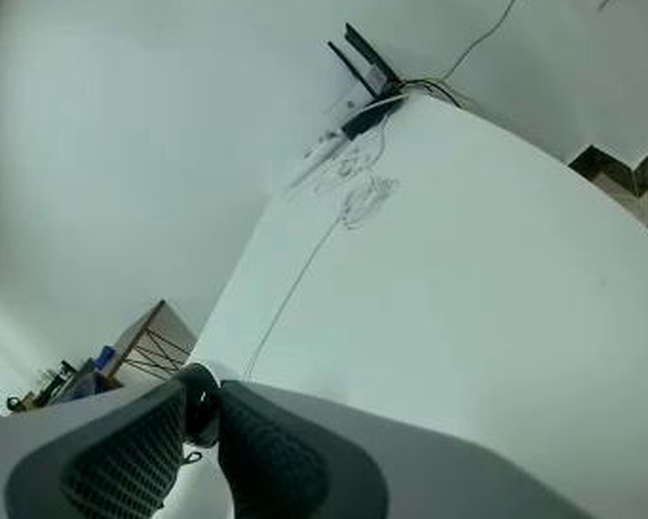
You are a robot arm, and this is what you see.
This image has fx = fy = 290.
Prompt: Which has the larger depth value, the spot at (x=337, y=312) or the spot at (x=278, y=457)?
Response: The spot at (x=337, y=312), by depth.

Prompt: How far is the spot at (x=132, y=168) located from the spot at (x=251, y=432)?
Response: roughly 51.3 in

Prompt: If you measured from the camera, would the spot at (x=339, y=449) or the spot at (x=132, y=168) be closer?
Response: The spot at (x=339, y=449) is closer to the camera.

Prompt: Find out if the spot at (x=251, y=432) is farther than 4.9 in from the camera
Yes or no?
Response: No.

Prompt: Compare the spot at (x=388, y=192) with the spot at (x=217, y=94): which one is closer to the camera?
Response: Pretty sure it's the spot at (x=388, y=192).

